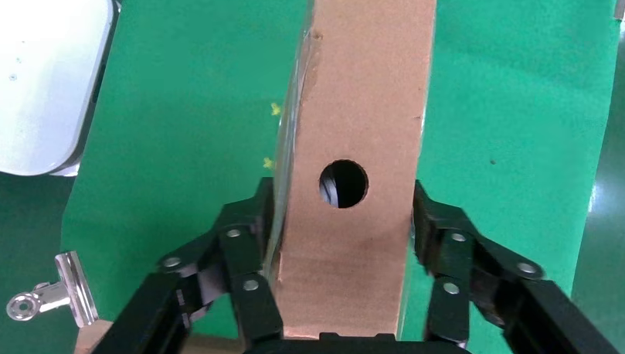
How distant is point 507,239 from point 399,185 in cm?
34.2

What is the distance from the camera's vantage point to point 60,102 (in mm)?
370

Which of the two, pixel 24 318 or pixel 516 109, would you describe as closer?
pixel 24 318

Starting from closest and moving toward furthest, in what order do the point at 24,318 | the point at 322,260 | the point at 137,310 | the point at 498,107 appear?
the point at 137,310
the point at 322,260
the point at 24,318
the point at 498,107

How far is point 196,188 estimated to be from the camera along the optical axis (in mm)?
365

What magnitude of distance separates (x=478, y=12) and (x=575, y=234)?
0.303m

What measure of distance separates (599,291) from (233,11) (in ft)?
1.853

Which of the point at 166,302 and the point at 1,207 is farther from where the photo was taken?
the point at 1,207

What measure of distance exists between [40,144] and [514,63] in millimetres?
555

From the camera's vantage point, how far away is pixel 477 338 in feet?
1.318

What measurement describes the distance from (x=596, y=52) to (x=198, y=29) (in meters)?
0.489

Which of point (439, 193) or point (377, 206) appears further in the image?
point (439, 193)

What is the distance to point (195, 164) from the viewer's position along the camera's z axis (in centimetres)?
36.6

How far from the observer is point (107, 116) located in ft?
1.181

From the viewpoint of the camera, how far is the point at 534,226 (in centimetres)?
40.8

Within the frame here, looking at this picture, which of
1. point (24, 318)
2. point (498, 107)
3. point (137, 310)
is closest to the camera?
point (137, 310)

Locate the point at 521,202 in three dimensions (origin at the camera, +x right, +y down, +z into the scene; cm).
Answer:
(25.8, 3.2, 40.6)

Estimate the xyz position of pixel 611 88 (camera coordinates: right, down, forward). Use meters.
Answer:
(0.383, -0.113, 0.419)

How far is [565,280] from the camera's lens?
16.17 inches

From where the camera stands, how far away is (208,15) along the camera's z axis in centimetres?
37.4

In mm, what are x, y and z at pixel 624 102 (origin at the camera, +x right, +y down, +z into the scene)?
(403, -96, 422)

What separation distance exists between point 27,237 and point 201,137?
8.89 inches

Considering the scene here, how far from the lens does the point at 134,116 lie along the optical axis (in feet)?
1.188
